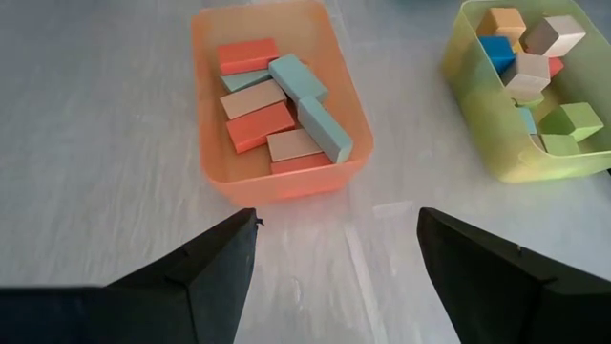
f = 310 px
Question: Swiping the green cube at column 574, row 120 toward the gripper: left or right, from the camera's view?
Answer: left

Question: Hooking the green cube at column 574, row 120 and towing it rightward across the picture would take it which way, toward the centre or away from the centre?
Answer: away from the centre

